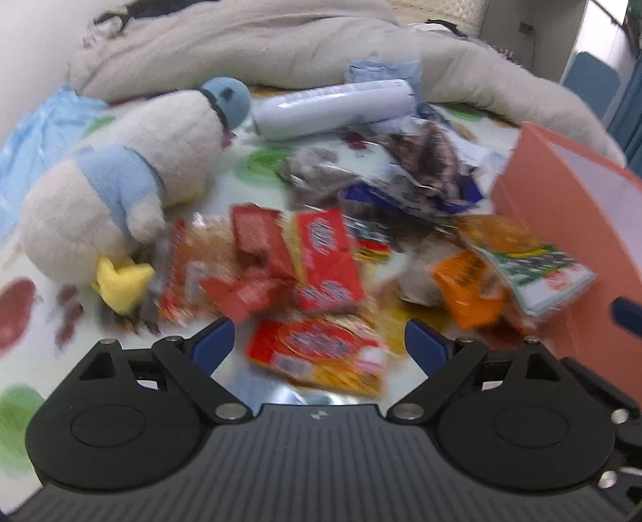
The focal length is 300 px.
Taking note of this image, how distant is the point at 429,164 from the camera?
0.772 ft

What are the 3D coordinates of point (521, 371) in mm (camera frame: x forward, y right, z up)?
(68, 59, -35)

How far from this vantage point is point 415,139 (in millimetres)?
229

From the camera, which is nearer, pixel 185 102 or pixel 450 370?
pixel 450 370

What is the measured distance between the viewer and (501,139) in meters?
0.478

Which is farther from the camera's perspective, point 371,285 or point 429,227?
point 429,227

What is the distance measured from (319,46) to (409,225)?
382mm

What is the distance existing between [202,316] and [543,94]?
83.3 cm

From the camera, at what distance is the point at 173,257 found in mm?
234

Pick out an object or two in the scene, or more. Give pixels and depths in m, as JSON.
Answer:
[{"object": "red packet", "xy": [329, 261], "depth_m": 0.241}, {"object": "white tube", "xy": [333, 109], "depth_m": 0.346}, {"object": "grey duvet", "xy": [241, 48], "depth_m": 0.414}, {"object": "orange packet", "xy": [470, 289], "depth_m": 0.193}, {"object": "red-and-orange packet", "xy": [317, 355], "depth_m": 0.198}, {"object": "white-and-blue plush toy", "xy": [120, 193], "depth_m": 0.173}]

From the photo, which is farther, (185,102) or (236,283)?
(185,102)

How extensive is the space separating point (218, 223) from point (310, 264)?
98 mm

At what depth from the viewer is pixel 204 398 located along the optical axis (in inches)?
2.44

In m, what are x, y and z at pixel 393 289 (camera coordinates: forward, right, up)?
(0.244, 0.061, -0.032)

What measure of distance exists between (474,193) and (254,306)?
0.935ft

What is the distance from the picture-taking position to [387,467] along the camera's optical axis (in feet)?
0.130

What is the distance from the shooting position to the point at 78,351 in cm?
17.0

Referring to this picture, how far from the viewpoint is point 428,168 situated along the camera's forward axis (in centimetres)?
23.7
